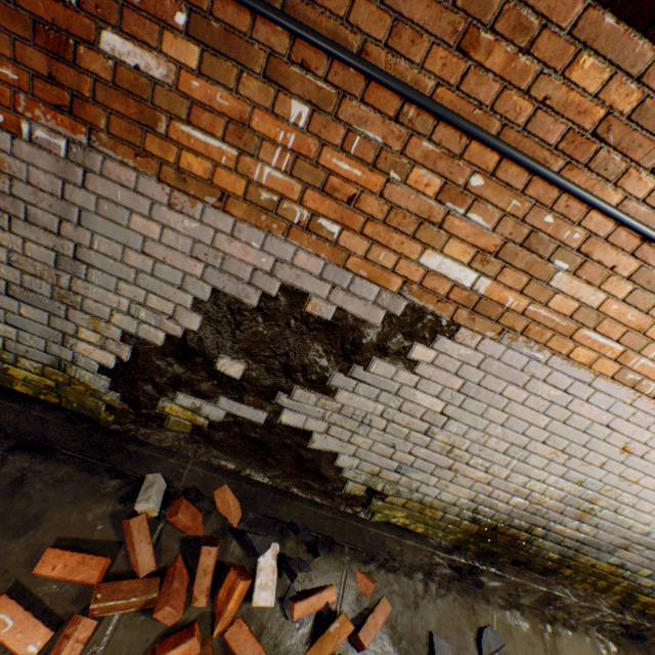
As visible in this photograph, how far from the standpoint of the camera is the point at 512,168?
1.38 m

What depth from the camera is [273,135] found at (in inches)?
54.7

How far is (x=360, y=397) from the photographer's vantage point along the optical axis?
1968 millimetres

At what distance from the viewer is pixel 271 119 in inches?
53.6

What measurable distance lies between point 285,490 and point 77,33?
2570 millimetres

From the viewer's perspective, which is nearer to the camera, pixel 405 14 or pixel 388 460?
pixel 405 14

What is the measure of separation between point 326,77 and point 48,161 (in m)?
1.29

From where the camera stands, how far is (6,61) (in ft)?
4.33

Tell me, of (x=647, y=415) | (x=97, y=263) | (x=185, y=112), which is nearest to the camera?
(x=185, y=112)

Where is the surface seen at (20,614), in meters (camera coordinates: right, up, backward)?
(-1.48, -1.39, -1.59)

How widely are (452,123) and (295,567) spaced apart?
2523mm

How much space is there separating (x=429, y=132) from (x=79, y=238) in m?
1.71

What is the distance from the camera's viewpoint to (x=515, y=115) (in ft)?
4.21

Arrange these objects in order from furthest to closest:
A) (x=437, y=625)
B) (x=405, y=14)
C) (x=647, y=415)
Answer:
(x=437, y=625)
(x=647, y=415)
(x=405, y=14)

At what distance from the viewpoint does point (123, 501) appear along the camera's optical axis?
2023 millimetres

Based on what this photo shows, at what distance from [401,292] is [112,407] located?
6.27 ft

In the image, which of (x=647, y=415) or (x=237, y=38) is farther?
(x=647, y=415)

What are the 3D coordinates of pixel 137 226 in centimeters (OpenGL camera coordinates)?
(-92, 49, -159)

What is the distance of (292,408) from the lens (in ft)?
6.58

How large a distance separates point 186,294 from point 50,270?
0.71m

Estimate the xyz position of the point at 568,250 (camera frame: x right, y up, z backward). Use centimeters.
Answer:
(113, 36, -154)

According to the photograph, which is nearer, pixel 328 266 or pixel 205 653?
pixel 328 266

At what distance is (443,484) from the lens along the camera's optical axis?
2.26 meters
